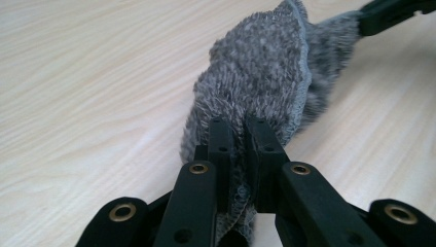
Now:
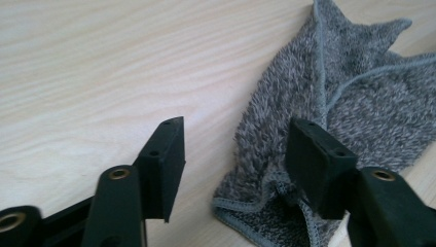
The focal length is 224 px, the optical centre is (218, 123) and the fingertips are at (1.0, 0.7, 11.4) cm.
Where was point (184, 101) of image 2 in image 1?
[136, 124]
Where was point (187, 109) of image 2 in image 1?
[139, 131]
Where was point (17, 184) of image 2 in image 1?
out of view
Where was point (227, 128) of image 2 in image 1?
[177, 141]
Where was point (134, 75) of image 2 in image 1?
[90, 109]
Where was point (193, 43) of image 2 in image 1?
[144, 69]
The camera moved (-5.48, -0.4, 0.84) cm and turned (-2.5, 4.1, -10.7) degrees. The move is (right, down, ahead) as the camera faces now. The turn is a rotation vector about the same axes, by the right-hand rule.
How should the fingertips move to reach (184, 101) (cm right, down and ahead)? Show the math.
Match in image 1: (136, 124)
Lens distortion: small
Corrected for the turn = (136, 124) rotated by (2.5, -4.1, 10.7) degrees = (119, 97)
Shift in x = 119 - 184 = -65 px
Pixels from centre = 119 - 218 = -99 px
Depth = (focal length * move right - pixels from centre * move ahead) / shift = (224 * (-5.48) - (-99) * 0.84) / (-65) = (-1227.52 - (-83.16)) / (-65) = -1144.36 / (-65) = 17.6 cm
Right of the camera = (x - centre x) * depth / focal length = (184 - 218) * 17.6 / 224 = -2.7 cm
Down from the camera = (y - centre y) * depth / focal length = (101 - 123) * 17.6 / 224 = -1.7 cm
Offset = (right, down, depth) - fingertips = (-2.7, -1.7, 17.6) - (1.0, 0.7, 11.4) = (-3.7, -2.4, 6.2) cm
Between the fingers? no
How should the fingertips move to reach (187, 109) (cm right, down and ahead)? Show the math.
Match in image 1: (139, 131)
Lens distortion: small
Corrected for the turn = (139, 131) rotated by (2.5, -4.1, 10.7) degrees = (121, 105)
Shift in x = 121 - 187 = -66 px
Pixels from centre = 121 - 218 = -97 px
Depth = (focal length * move right - pixels from centre * move ahead) / shift = (224 * (-5.48) - (-97) * 0.84) / (-66) = (-1227.52 - (-81.48)) / (-66) = -1146.04 / (-66) = 17.4 cm
Right of the camera = (x - centre x) * depth / focal length = (187 - 218) * 17.4 / 224 = -2.4 cm
Down from the camera = (y - centre y) * depth / focal length = (109 - 123) * 17.4 / 224 = -1.1 cm
Offset = (right, down, depth) - fingertips = (-2.4, -1.1, 17.4) - (1.0, 0.7, 11.4) = (-3.4, -1.8, 6.0) cm
Between the fingers? no
